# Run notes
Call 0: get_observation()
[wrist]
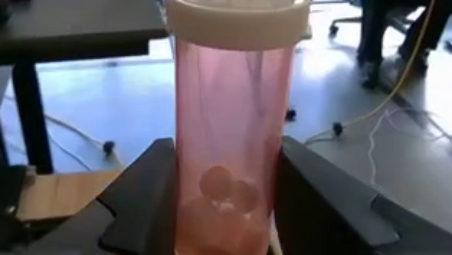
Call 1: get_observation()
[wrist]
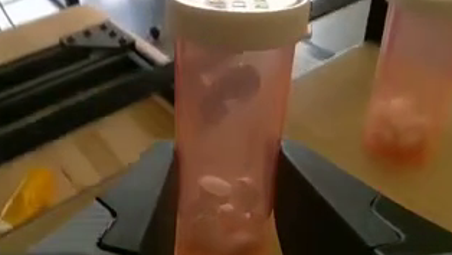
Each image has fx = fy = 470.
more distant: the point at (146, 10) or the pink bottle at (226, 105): point at (146, 10)
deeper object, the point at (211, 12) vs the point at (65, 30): point at (65, 30)
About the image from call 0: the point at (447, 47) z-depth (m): 3.24
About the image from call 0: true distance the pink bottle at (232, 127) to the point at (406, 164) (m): 2.23
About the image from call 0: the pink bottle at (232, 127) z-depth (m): 0.09
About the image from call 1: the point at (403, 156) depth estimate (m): 0.16
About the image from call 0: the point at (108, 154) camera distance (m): 2.13
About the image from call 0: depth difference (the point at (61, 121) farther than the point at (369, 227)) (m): 2.26
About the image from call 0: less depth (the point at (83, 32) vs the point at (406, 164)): point at (83, 32)
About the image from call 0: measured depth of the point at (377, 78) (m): 2.83
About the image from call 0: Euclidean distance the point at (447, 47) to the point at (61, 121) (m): 2.53
